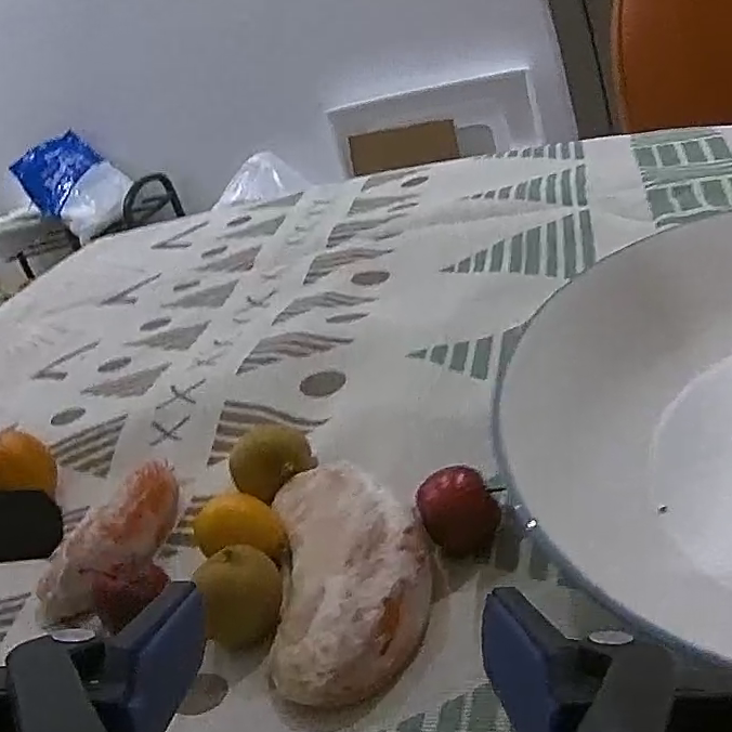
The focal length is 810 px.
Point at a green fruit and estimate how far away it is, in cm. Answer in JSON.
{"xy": [237, 583], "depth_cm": 21.4}
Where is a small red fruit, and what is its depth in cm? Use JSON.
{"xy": [454, 500], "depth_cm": 21.5}
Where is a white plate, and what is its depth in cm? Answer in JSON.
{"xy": [724, 412], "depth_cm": 22.6}
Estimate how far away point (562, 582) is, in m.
0.20
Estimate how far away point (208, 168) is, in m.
1.92
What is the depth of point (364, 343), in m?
0.33
